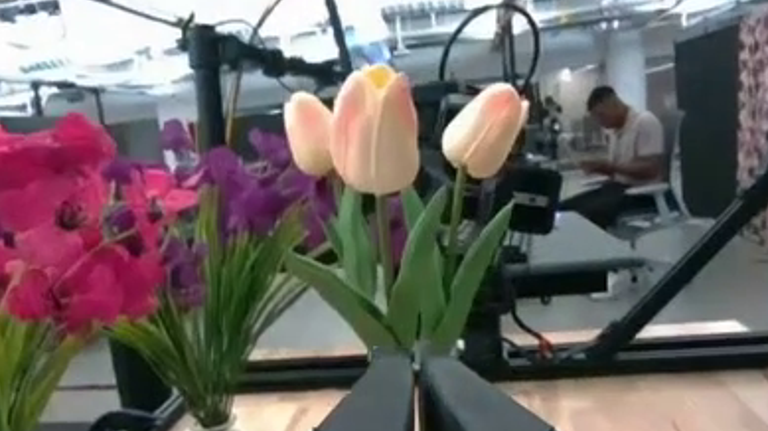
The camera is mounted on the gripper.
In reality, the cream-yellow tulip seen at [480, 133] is 2.9 centimeters wide.
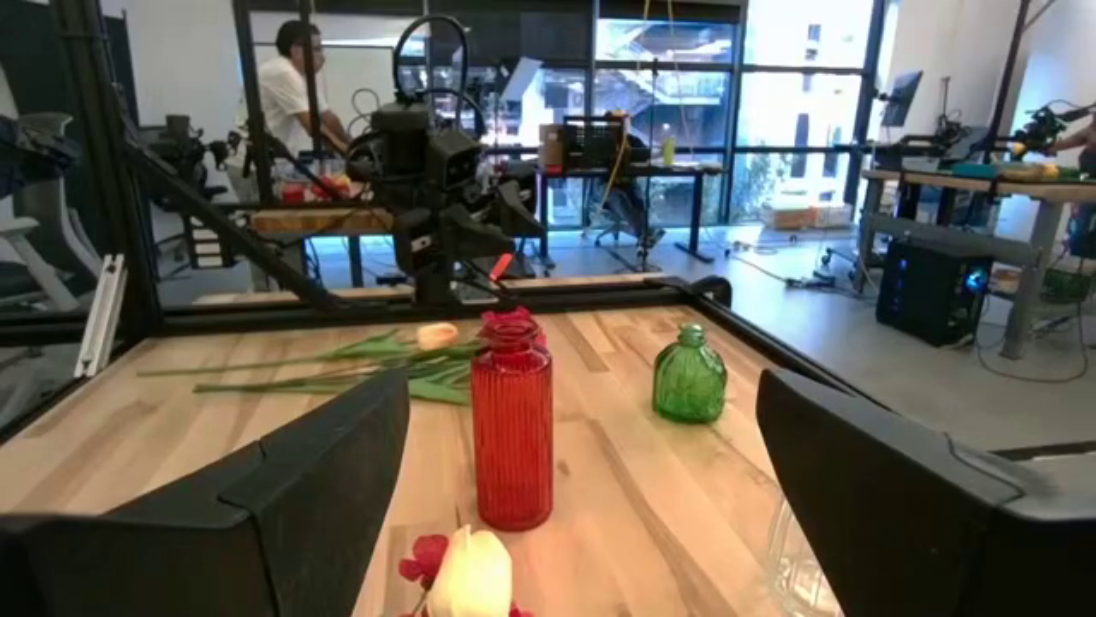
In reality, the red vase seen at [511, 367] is 4.9 centimeters wide.
